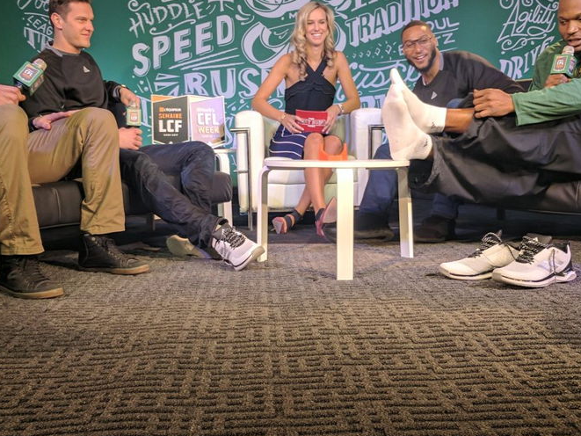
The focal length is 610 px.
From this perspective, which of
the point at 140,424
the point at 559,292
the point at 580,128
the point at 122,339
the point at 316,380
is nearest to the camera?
the point at 140,424

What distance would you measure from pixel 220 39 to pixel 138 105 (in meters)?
1.99

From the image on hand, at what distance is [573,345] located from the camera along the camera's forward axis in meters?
1.24

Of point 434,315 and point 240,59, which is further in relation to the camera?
point 240,59

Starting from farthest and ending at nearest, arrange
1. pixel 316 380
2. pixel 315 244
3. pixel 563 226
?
pixel 563 226
pixel 315 244
pixel 316 380

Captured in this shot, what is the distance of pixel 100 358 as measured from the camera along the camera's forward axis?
120 cm

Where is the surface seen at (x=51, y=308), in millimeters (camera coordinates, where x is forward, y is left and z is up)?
(1629, 641, -242)

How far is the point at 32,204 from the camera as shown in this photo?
1825mm

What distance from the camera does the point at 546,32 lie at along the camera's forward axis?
4381mm

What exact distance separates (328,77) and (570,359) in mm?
2437

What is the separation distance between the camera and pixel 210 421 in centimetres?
91

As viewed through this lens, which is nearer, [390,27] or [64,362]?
[64,362]

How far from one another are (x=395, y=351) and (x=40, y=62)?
4.86 ft

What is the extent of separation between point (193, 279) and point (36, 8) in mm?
3224

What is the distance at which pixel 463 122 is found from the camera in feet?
7.13

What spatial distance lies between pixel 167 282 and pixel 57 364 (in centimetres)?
78

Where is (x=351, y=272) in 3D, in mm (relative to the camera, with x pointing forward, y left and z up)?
(1954, -193, -172)

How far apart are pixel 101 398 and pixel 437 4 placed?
404 centimetres

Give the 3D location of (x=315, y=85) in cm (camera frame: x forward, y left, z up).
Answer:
(330, -14, 71)

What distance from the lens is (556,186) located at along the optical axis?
2.35 meters

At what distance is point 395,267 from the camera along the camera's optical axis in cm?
214

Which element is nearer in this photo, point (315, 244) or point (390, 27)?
point (315, 244)

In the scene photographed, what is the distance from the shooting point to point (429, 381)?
3.46 feet
